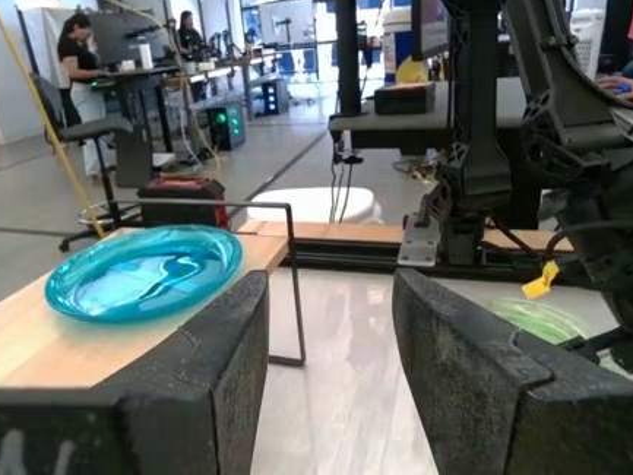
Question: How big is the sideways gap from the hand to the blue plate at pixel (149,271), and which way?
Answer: left: 5.0 inches

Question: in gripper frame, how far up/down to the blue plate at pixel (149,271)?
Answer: down: 4.8 inches

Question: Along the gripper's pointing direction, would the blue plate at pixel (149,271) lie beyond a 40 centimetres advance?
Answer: no

